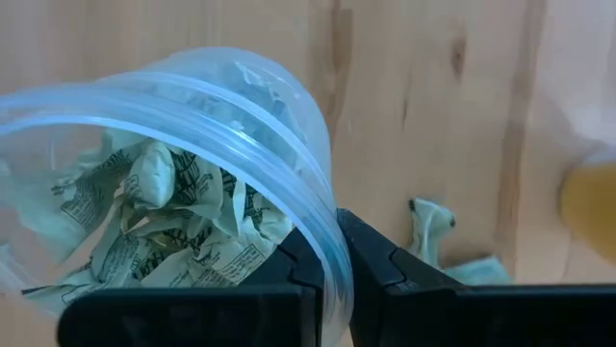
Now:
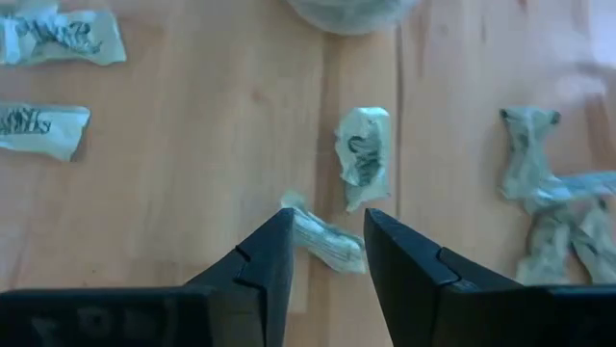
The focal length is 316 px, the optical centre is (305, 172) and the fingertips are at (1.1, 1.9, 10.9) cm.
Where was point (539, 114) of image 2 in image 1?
[439, 214]
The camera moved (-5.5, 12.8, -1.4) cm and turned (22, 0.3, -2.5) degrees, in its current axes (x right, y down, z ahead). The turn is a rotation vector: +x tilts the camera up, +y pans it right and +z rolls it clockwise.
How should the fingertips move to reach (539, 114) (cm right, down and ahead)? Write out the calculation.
Match in image 1: (439, 214)
Lens distortion: small
Corrected for the turn = (439, 214) rotated by (-22, -0.3, 2.5) degrees = (451, 358)
Parallax in y = 358 - 114 = 244 px
Pixels from centre = 358 - 172 = 186 px
Depth = (focal length × move down - pixels from centre × move ahead) / parallax = (316 × 12.8 - 186 × (-1.4)) / 244 = (4044.8 - (-260.4)) / 244 = 4305.2 / 244 = 17.6 cm
Right of the camera ≈ 13.2 cm
Down from the camera ≈ -3.3 cm
From the fingertips = (right, down, depth) - fingertips = (13.2, -3.3, 17.6) - (1.1, 1.9, 10.9) = (12.1, -5.2, 6.7) cm
Between the fingers? no
